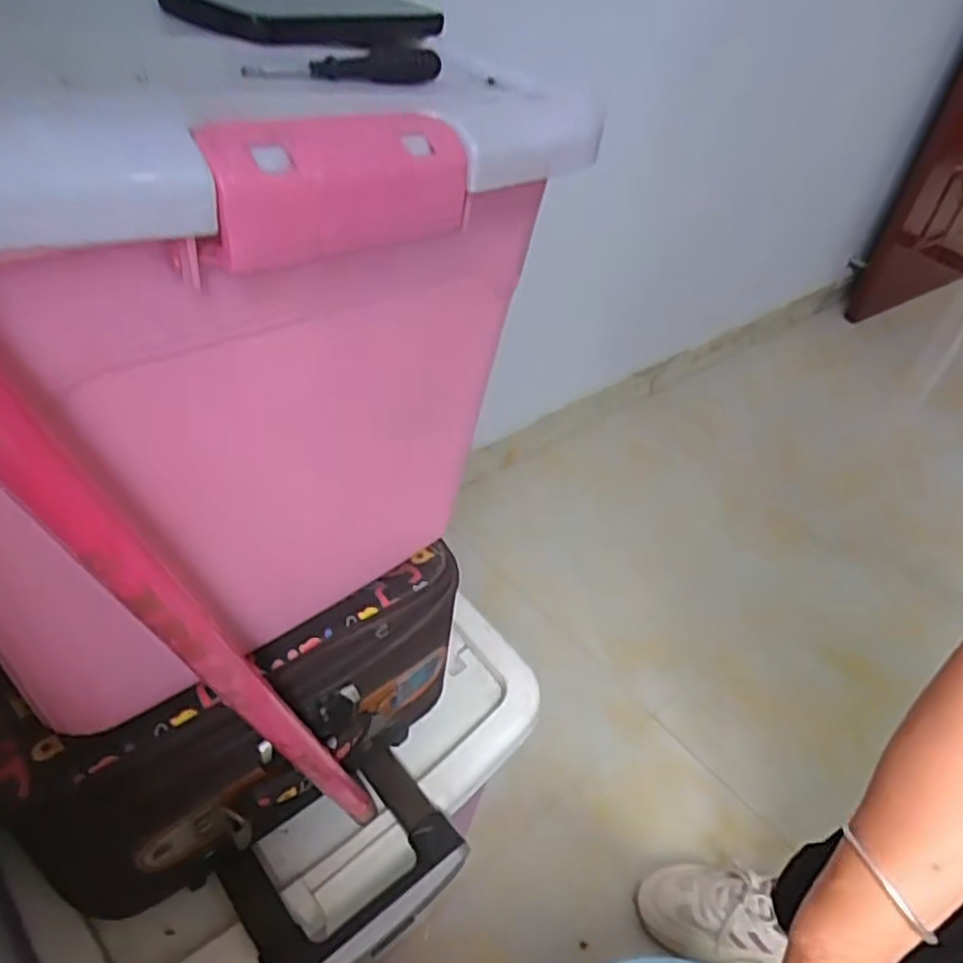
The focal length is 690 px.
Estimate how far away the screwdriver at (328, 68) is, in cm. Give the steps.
Edges: (242, 66), (441, 65)
Physical size across the view ~ 9.5 cm
Size in the image = sqrt((441 - 242)**2 + (66 - 65)**2) = 199 px
Distance = focal length * physical size / size in the image = 690 * 9.5 / 199 = 32.9 cm
